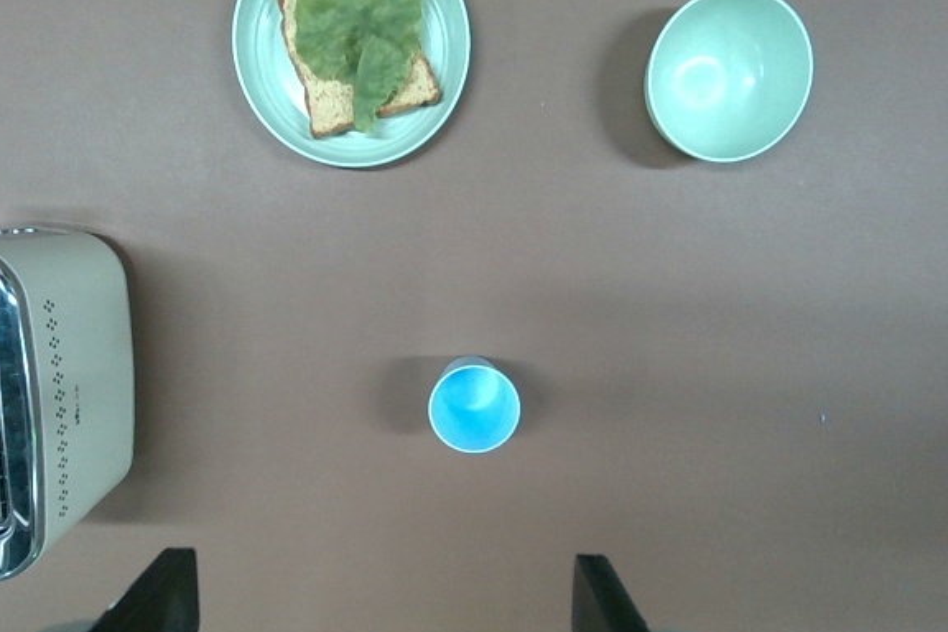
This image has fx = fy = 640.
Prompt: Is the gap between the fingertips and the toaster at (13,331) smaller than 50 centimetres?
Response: Yes.

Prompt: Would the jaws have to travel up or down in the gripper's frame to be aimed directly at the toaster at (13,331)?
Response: Up.

